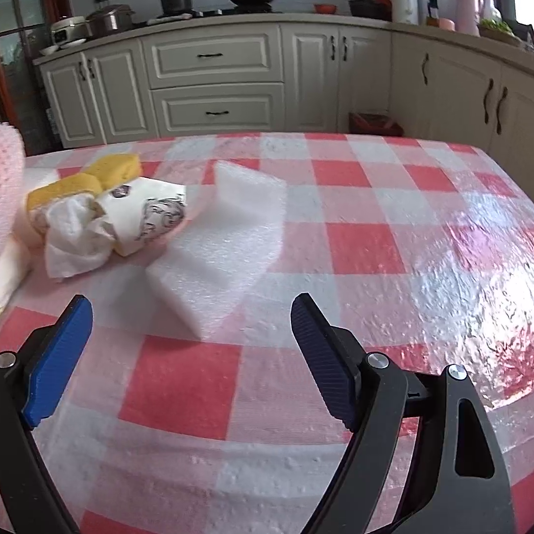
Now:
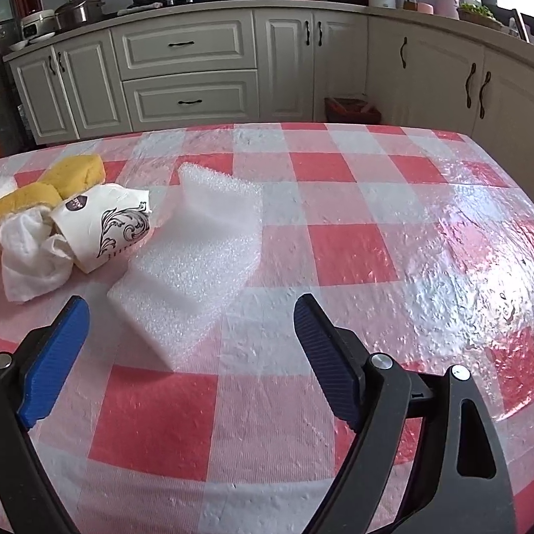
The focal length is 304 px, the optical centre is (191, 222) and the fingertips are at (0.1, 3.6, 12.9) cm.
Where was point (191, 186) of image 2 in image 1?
[225, 180]
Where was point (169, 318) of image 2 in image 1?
[201, 290]
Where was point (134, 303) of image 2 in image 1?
[171, 276]
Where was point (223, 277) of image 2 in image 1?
[250, 257]
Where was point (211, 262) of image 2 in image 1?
[240, 243]
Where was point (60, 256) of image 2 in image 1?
[105, 237]
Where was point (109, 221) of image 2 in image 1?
[150, 208]
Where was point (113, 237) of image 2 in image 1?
[153, 223]
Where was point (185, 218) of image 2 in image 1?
[218, 208]
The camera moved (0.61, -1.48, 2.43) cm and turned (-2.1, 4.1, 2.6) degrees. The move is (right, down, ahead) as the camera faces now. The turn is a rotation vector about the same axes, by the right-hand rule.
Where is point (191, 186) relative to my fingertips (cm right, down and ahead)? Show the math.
Same point in image 1: (225, 180)
Lens distortion: small
With the camera's turn undone = (225, 180) rotated by (2.1, -4.1, -2.6) degrees = (201, 168)
Parallax in y = 168 - 186 = -18 px
Pixels from centre = 168 - 222 = -54 px
Depth = (focal length * move down - pixels from centre * move ahead) / parallax = (304 * (-1.48) - (-54) * 2.43) / (-18) = (-449.92 - (-131.22)) / (-18) = -318.7 / (-18) = 17.7 cm
Right of the camera = (x - centre x) * depth / focal length = (191 - 191) * 17.7 / 304 = 0.0 cm
Down from the camera = (y - centre y) * depth / focal length = (186 - 222) * 17.7 / 304 = -2.1 cm
From the fingertips = (right, down, depth) - fingertips = (0.0, -2.1, 17.7) - (0.1, 3.6, 12.9) = (-0.1, -5.7, 4.8) cm
Between the fingers? no
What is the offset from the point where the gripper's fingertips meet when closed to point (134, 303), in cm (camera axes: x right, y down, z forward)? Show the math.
Same point in image 1: (171, 276)
Lens distortion: small
With the camera's turn undone = (171, 276) rotated by (2.1, -4.1, -2.6) degrees = (151, 266)
Parallax in y = 266 - 303 = -37 px
Pixels from centre = 266 - 222 = 44 px
Depth = (focal length * move down - pixels from centre * move ahead) / parallax = (304 * (-1.48) - 44 * 2.43) / (-37) = (-449.92 - 106.92) / (-37) = -556.84 / (-37) = 15.0 cm
Right of the camera ≈ -2.9 cm
Down from the camera ≈ 4.2 cm
From the fingertips = (right, down, depth) - fingertips = (-2.9, 4.2, 15.0) - (0.1, 3.6, 12.9) = (-3.0, 0.6, 2.1) cm
Between the fingers? no
